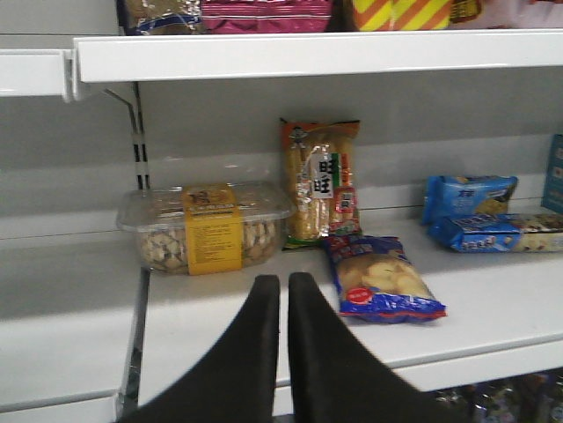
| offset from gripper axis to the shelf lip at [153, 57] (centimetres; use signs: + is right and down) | -9, -5 |
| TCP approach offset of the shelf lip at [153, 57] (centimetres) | 22 |
